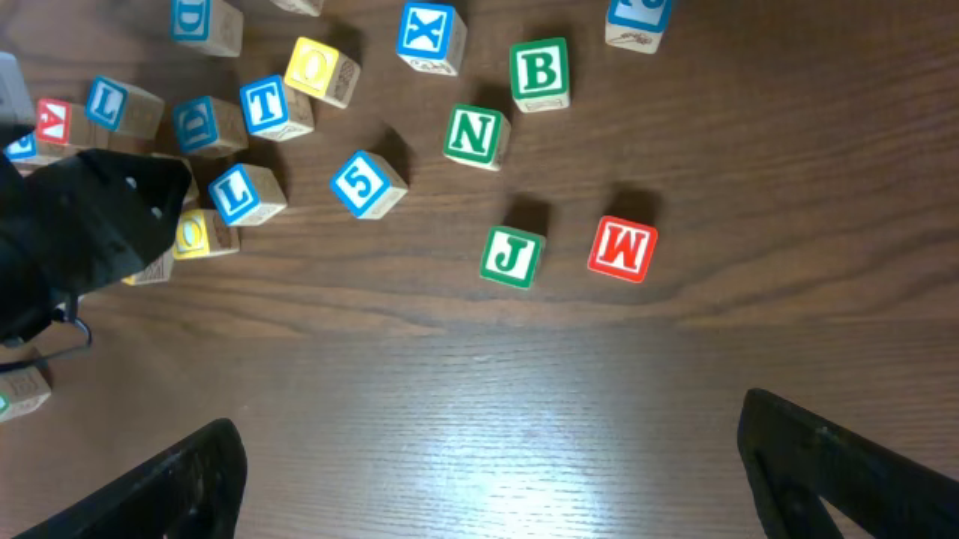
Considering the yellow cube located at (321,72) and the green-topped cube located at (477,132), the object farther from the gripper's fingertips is the yellow cube.
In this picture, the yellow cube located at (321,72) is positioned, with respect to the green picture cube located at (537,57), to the left.
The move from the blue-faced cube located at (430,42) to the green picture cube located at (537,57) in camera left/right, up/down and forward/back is 58 mm right, 14 mm down and 12 mm back.
